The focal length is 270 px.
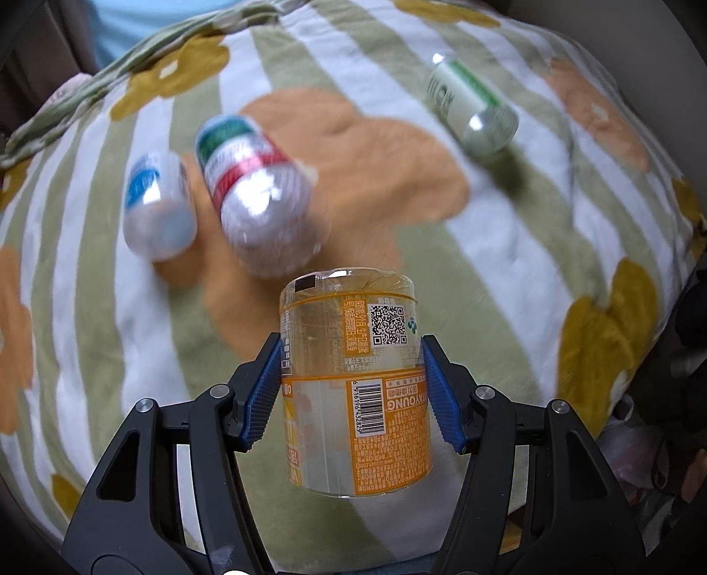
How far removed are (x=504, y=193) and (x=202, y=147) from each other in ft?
0.800

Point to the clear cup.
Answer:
(356, 389)

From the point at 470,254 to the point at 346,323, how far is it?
0.422 feet

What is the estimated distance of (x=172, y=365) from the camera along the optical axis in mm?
150

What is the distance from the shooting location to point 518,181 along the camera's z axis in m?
0.210

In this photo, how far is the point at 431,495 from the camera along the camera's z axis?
0.406 ft

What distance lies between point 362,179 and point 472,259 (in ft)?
0.334

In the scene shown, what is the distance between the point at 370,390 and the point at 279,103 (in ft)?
0.962

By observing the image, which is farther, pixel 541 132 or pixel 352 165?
pixel 541 132

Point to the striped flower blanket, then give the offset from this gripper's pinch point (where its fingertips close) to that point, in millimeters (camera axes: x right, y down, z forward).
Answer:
[508,247], offset (117, -52, 51)

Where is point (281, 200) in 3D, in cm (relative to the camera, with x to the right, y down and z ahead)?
(-4.0, -4.0, 14.6)

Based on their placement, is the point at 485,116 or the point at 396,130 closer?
the point at 485,116

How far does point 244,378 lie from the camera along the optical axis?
0.081 metres

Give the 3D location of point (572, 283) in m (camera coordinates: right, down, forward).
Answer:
(0.175, 0.010, 0.166)

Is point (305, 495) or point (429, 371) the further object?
point (305, 495)

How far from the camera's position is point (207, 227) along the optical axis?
190 mm

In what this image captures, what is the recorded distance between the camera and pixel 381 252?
185mm

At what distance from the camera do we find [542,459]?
0.162 ft

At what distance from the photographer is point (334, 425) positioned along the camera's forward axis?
0.077 m
